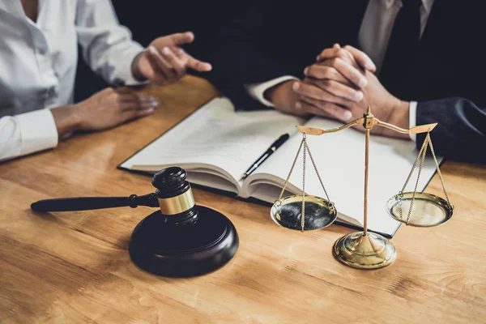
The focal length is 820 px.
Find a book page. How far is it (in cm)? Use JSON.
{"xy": [349, 171], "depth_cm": 95.0}
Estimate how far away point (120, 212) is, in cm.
92.8
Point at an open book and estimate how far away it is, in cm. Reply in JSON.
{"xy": [253, 134], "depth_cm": 105.9}
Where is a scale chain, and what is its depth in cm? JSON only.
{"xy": [304, 184], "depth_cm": 82.4}
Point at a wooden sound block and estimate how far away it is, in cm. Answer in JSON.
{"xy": [183, 244], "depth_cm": 82.1}
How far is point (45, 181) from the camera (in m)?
1.016
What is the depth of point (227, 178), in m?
0.945
